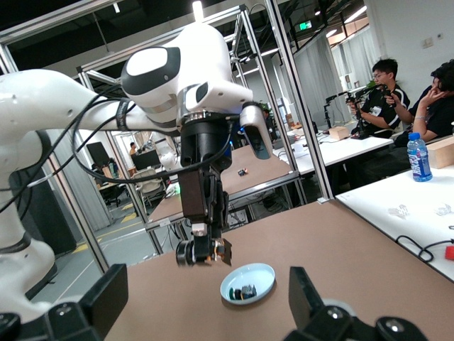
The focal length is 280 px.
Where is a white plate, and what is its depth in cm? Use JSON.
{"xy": [257, 273], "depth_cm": 91.0}
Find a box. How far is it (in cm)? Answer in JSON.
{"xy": [442, 149], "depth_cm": 121.1}
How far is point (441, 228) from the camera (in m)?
0.83
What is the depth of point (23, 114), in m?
0.45
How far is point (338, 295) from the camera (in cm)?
71.9
